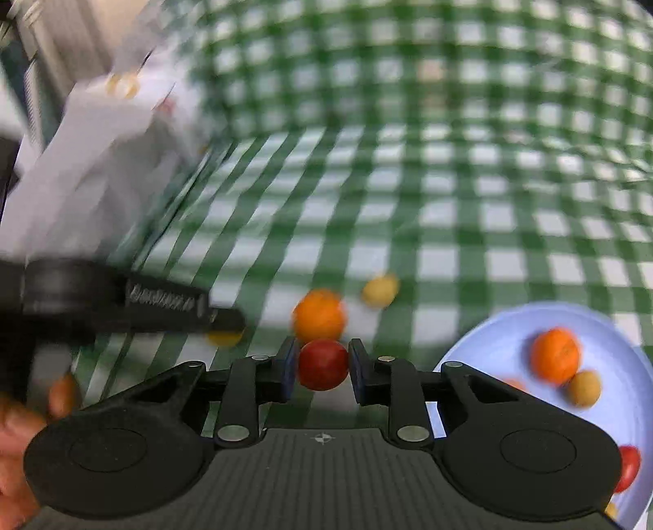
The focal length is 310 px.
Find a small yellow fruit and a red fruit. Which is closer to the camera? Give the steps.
Small yellow fruit: pixel (380, 290), depth ≈ 22.2 cm
Red fruit: pixel (323, 364), depth ≈ 12.6 cm
Comparison: 12.6 < 22.2
Closer: red fruit
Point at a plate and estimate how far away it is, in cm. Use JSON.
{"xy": [510, 326], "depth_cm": 17.1}
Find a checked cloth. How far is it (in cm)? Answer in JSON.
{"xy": [449, 204], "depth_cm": 27.5}
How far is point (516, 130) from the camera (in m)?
0.332
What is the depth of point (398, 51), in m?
0.323
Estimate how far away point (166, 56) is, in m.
0.364
